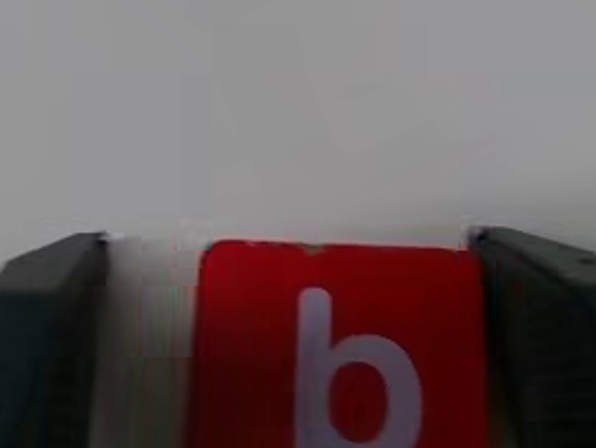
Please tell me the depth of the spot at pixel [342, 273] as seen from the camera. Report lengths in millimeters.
98
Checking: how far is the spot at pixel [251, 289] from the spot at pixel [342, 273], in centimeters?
1.0
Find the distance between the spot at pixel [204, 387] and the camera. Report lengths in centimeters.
9.3
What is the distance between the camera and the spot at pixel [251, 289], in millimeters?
97
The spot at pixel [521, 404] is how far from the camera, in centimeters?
9.4
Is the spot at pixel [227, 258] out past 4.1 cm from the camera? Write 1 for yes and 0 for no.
1
